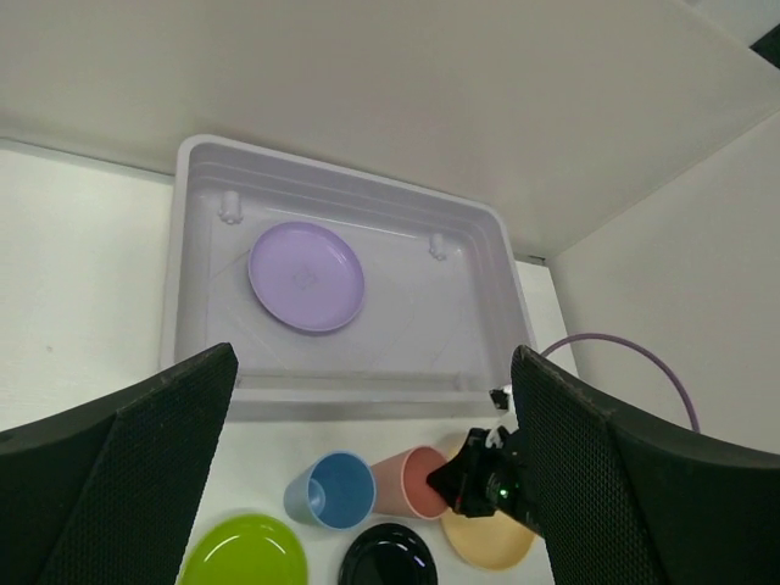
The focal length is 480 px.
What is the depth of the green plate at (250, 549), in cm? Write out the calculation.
Actual size ≈ 13.0 cm
Edge pixels: (195, 549), (302, 549)
Size in the image = 302 − 195 = 107 px
Depth = focal length × actual size ÷ size in the image = 480 × 13.0 ÷ 107 = 58.3 cm
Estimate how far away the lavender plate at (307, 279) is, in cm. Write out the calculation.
Actual size ≈ 19.2 cm
Edge pixels: (250, 277), (363, 277)
Size in the image = 363 − 250 = 113 px
Depth = focal length × actual size ÷ size in the image = 480 × 19.2 ÷ 113 = 81.6 cm
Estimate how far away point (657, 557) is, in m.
0.069
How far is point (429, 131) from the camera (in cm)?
75.9
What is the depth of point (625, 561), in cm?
7.6
